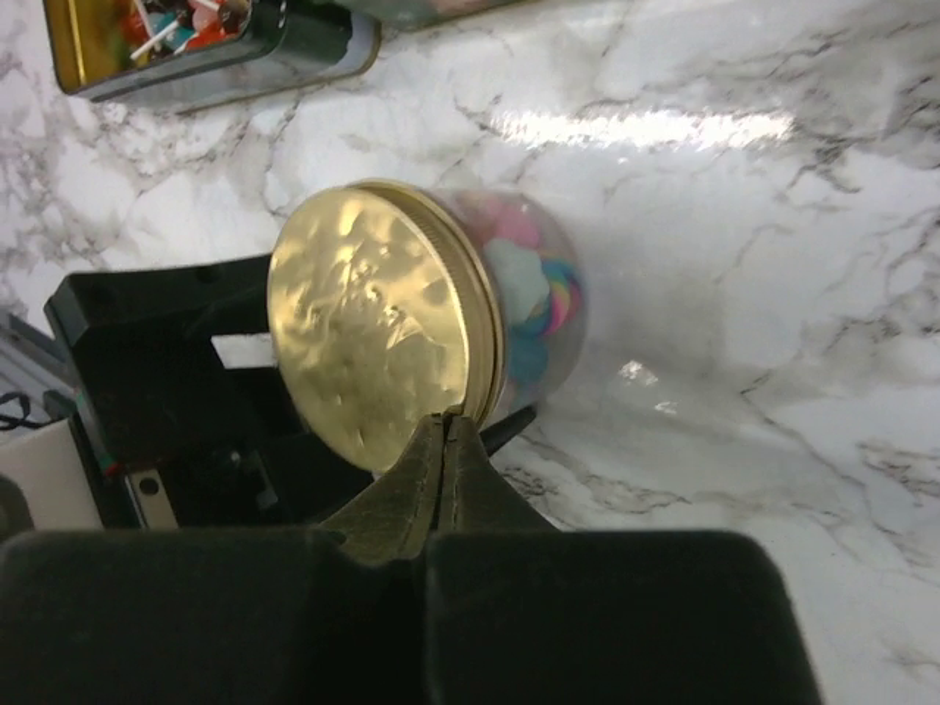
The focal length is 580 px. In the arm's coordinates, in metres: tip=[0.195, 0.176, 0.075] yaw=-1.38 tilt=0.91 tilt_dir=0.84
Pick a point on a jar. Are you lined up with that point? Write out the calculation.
Jar: pixel (419, 301)
Going straight down, the gripper lands at: (571, 383)
Error right in the picture ≈ -0.007 m
Error up in the picture ≈ 0.034 m
Picture right, in the arm's axes = (cos(yaw), sin(yaw)) = (cos(-1.38), sin(-1.38)) = (0.190, -0.982)
Picture up, in the arm's axes = (-sin(yaw), cos(yaw)) = (0.982, 0.190)
Move = error right × picture right + error up × picture up = -0.007 × (0.190, -0.982) + 0.034 × (0.982, 0.190) = (0.032, 0.013) m
Goal = tip + move = (0.195, 0.176) + (0.032, 0.013) = (0.227, 0.189) m
Distance to move = √(0.032² + 0.013²) = 0.035 m
Lined up (within 0.02 m)? 0.035 ≥ 0.02, so no
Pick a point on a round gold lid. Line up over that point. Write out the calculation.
Round gold lid: pixel (379, 319)
Going straight down, the gripper lands at: (571, 383)
Error right in the picture ≈ -0.021 m
Error up in the picture ≈ 0.028 m
Picture right, in the arm's axes = (cos(yaw), sin(yaw)) = (cos(-1.38), sin(-1.38)) = (0.190, -0.982)
Picture up, in the arm's axes = (-sin(yaw), cos(yaw)) = (0.982, 0.190)
Move = error right × picture right + error up × picture up = -0.021 × (0.190, -0.982) + 0.028 × (0.982, 0.190) = (0.024, 0.026) m
Goal = tip + move = (0.195, 0.176) + (0.024, 0.026) = (0.219, 0.202) m
Distance to move = √(0.024² + 0.026²) = 0.035 m
Lined up before the move (within 0.02 m)? 0.035 ≥ 0.02, so no
